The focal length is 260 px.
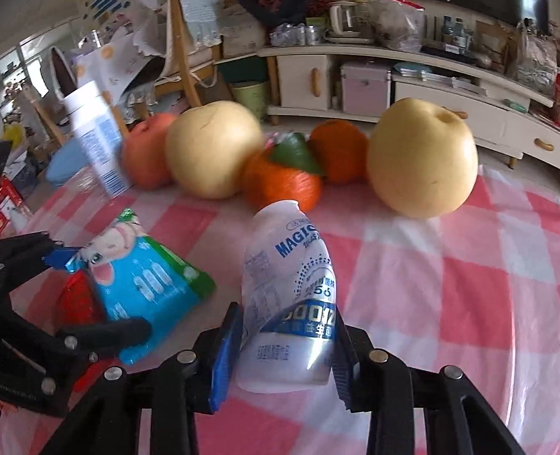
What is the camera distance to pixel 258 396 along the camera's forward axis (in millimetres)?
101

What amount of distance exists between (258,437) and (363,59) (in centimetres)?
128.5

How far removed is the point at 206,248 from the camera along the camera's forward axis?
0.565 feet

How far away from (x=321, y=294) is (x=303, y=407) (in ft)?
0.191

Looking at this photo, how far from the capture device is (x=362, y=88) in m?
0.944

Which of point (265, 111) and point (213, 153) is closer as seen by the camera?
point (213, 153)

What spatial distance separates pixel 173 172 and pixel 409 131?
16.9 cm

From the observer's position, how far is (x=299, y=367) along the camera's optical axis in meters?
0.076

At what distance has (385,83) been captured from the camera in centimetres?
88.8

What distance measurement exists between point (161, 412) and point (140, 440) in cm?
8.8

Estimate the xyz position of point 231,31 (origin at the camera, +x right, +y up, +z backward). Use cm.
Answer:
(-26.7, 109.1, -108.4)

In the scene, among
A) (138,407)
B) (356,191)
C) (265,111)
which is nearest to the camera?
(138,407)

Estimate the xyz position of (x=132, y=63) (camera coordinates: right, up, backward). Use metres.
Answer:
(-0.749, 0.853, -0.939)

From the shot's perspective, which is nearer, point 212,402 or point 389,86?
point 212,402

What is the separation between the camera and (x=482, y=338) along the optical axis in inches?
3.78

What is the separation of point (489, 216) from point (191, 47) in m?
1.312

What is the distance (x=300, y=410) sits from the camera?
9.4 cm

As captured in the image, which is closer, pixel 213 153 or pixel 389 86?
pixel 213 153

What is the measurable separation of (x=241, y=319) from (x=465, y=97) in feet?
3.976

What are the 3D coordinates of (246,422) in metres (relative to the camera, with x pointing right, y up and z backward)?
(-0.016, -0.090, -0.092)

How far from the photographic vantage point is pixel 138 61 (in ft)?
3.087

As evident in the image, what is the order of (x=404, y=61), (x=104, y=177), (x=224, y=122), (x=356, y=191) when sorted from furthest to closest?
(x=404, y=61), (x=104, y=177), (x=356, y=191), (x=224, y=122)

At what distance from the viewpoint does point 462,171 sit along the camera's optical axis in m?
0.118
